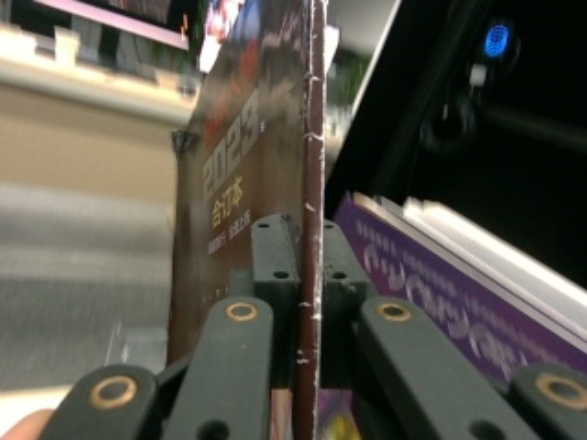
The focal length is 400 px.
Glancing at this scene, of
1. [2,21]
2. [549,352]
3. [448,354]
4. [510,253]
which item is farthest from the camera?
[2,21]

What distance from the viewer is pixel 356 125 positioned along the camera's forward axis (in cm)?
140.7

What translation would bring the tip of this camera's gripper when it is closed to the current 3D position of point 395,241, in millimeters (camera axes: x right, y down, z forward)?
(62, 5, 138)

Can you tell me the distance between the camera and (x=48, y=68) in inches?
45.12

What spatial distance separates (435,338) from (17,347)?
137.2 cm

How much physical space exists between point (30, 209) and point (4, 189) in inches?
8.43

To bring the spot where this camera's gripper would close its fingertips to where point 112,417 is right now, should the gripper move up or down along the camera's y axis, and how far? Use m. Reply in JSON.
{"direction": "down", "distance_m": 0.018}

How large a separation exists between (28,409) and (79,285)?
1254 mm

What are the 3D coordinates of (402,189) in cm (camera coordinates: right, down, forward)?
(38.6, -10.8, 145.7)

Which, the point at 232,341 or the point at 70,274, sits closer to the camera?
the point at 232,341

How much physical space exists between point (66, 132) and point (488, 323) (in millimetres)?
1375

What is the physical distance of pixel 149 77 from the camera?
155.5cm

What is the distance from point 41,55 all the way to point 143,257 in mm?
899

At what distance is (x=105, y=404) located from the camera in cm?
5.2

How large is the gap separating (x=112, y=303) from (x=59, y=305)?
7.09 inches

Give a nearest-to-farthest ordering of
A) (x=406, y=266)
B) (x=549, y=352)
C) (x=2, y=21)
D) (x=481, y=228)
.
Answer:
(x=549, y=352)
(x=406, y=266)
(x=481, y=228)
(x=2, y=21)

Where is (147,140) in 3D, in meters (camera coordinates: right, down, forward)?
(-0.522, -0.286, 1.384)

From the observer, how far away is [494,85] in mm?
1204

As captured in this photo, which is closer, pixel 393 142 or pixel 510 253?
pixel 510 253

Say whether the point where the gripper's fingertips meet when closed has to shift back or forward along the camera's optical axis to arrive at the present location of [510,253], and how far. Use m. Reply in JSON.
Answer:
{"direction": "forward", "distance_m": 0.174}

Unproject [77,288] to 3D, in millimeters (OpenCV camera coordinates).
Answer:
(-800, 255, 1411)

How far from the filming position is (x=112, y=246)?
5.761ft

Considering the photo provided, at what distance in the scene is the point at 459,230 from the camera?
31.6 centimetres

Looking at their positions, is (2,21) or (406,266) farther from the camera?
(2,21)

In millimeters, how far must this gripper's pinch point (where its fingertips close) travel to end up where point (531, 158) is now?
1225

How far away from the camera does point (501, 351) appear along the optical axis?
0.692 feet

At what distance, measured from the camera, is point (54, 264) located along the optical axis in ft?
4.87
